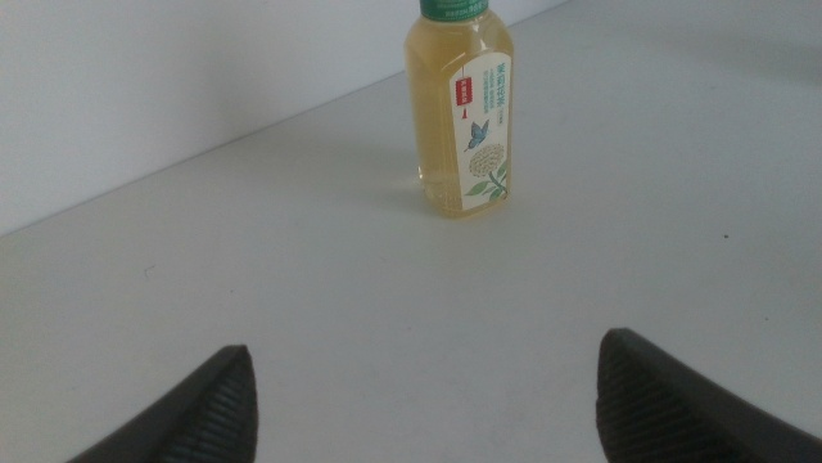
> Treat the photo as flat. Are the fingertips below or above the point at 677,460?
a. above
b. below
a. above
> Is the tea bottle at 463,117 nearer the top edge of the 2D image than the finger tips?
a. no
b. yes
b. yes
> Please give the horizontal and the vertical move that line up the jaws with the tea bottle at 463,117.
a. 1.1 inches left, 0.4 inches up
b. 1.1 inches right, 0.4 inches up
b. 1.1 inches right, 0.4 inches up
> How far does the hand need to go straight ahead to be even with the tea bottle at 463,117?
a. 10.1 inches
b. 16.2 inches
a. 10.1 inches
